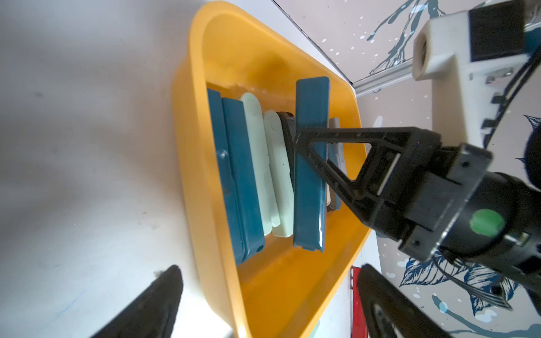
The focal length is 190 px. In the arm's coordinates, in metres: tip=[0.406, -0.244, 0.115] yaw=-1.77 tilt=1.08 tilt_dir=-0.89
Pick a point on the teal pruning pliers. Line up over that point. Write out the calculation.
Teal pruning pliers: pixel (306, 166)
Where the gripper would land: (236, 265)
Error right in the picture ≈ 0.058 m
Error up in the picture ≈ 0.066 m
Picture right, in the arm's axes = (cos(yaw), sin(yaw)) = (cos(-1.77), sin(-1.77)) = (-0.198, -0.980)
Picture up, in the arm's axes = (-sin(yaw), cos(yaw)) = (0.980, -0.198)
Move = error right × picture right + error up × picture up = 0.058 × (-0.198, -0.980) + 0.066 × (0.980, -0.198) = (0.053, -0.070) m
Target = tip + move = (0.406, -0.244) + (0.053, -0.070) = (0.459, -0.314) m
Length of the move = √(0.053² + (-0.070)²) = 0.088 m
Lined up to begin with (within 0.02 m)? 0.088 ≥ 0.02, so no
